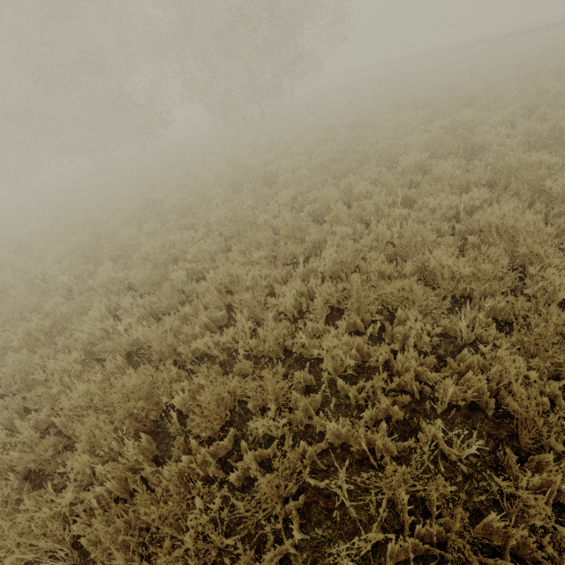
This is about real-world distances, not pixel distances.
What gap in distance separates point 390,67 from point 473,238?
32952 millimetres

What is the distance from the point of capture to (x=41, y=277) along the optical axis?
290 inches

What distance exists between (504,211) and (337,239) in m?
2.63

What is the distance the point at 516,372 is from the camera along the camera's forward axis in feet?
8.81

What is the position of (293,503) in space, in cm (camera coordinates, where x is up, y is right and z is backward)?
(-193, 10, -246)

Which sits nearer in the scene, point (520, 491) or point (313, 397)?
point (520, 491)

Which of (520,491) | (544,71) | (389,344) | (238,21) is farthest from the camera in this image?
(238,21)

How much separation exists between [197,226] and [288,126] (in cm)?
1153

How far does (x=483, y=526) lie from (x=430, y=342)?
6.23 ft

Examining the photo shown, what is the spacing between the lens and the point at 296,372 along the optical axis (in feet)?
11.4

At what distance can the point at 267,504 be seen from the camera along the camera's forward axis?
2.56 metres

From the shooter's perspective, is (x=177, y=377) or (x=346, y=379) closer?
(x=346, y=379)

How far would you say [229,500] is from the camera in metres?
2.79

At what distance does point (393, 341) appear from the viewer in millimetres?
3707

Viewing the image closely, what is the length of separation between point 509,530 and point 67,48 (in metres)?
22.2

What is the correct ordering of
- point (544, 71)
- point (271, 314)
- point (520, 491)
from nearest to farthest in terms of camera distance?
point (520, 491), point (271, 314), point (544, 71)

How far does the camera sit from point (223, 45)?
15.5 metres

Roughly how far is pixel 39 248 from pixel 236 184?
7287 mm

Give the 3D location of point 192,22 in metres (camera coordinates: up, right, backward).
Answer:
(14.74, -5.13, -16.02)

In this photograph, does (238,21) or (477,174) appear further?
(238,21)

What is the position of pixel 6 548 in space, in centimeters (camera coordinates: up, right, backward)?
(-217, -225, -230)

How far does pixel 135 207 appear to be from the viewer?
10578 millimetres
